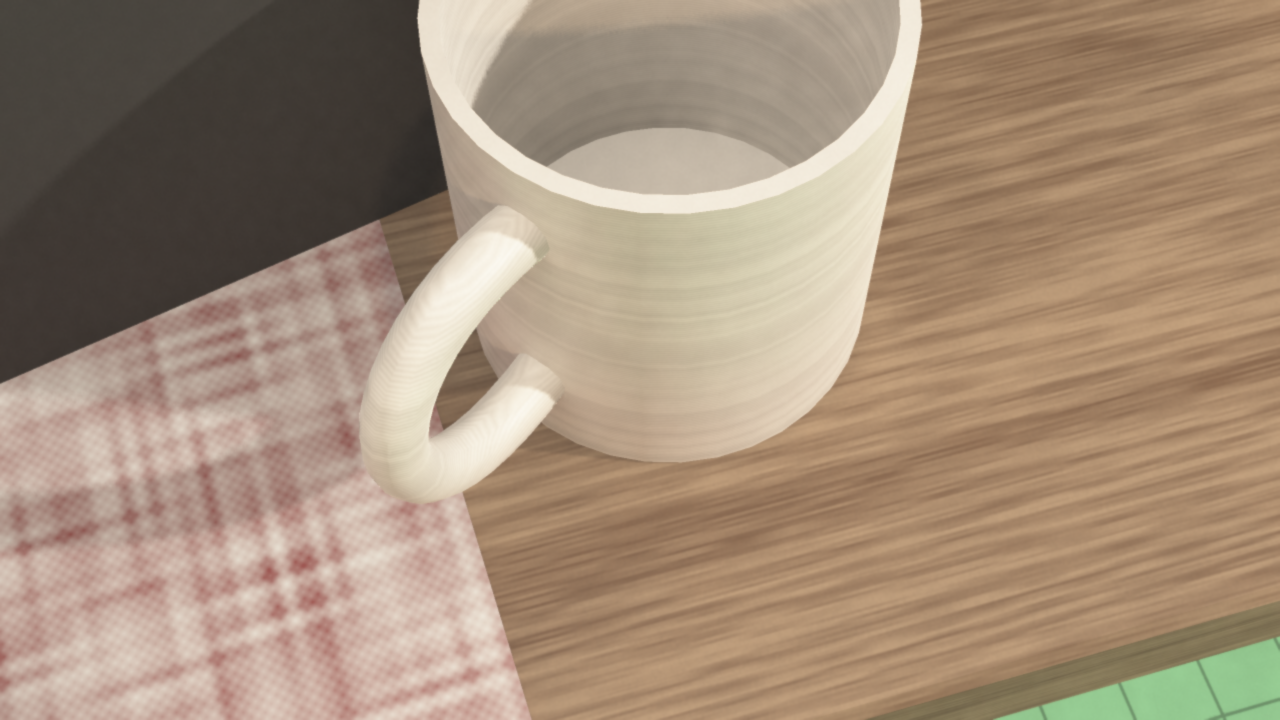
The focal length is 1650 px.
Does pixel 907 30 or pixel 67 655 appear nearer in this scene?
pixel 907 30

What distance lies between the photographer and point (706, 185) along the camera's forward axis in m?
0.313

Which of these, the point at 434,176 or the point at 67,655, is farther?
the point at 434,176

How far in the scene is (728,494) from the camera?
0.942ft

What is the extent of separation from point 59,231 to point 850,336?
0.135 m

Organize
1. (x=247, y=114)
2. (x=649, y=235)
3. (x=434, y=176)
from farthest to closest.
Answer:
(x=434, y=176)
(x=247, y=114)
(x=649, y=235)

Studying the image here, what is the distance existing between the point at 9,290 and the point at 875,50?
150mm

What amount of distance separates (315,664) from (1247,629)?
161mm

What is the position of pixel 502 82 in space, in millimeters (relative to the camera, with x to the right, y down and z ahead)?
(-23, -47, 282)

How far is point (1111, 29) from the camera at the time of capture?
13.22 inches

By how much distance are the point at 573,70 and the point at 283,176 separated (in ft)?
0.180

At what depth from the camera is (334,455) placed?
0.291 metres

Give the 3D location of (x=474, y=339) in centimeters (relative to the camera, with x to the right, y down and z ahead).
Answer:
(-3.0, -0.4, 30.3)

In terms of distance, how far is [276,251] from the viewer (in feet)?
1.007

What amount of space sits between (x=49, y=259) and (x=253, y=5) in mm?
60

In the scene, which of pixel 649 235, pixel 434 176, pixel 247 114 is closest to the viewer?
pixel 649 235

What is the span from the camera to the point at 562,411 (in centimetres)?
28.3

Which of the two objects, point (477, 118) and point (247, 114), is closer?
point (477, 118)

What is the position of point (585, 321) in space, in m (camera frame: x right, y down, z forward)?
(-0.008, -0.006, 0.251)

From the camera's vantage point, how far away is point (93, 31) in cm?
24.3

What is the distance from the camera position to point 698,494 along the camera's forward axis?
0.942 ft

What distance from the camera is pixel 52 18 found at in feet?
0.778

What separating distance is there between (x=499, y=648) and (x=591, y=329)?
2.30 inches
